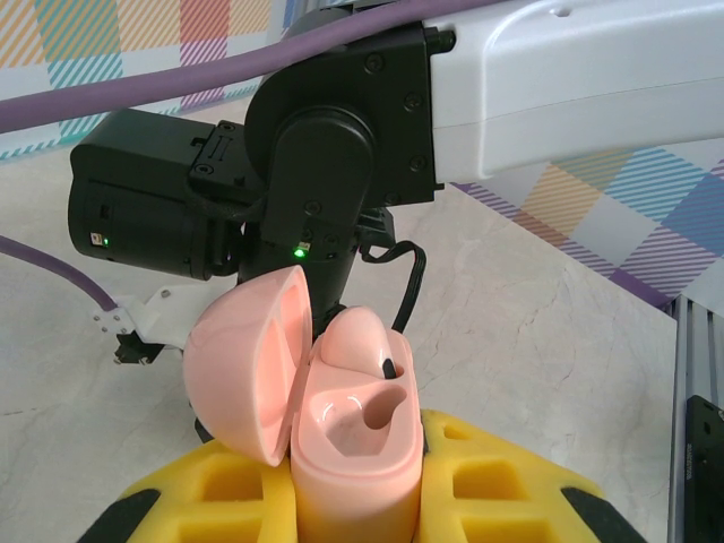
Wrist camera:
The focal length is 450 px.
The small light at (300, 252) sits 19.0 centimeters from the camera.
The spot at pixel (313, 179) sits 14.7 centimeters from the camera.
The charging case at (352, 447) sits 6.9 centimeters from the camera.
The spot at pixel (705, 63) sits 13.9 centimeters from the camera.
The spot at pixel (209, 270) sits 20.6 centimeters from the camera.
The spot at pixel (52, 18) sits 44.9 centimeters from the camera.
